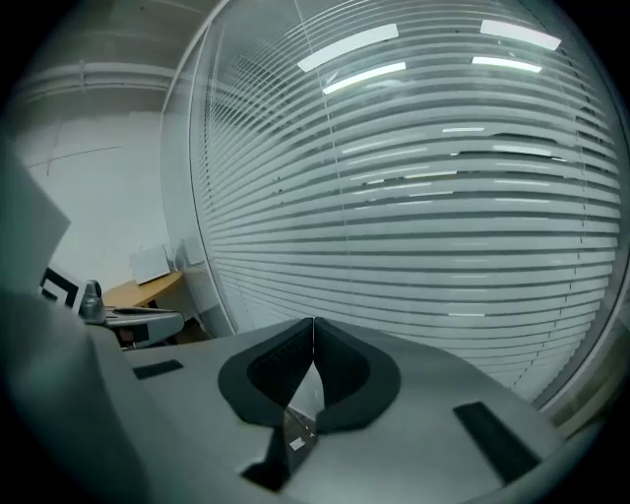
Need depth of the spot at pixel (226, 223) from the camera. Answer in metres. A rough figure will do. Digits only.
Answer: 0.39
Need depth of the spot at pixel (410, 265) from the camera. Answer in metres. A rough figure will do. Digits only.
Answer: 0.18
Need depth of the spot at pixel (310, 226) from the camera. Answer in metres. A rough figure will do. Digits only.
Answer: 0.25
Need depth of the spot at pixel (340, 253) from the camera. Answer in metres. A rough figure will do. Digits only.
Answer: 0.23
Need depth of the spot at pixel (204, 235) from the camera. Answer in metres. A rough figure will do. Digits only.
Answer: 0.50
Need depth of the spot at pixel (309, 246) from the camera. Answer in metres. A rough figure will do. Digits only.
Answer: 0.26
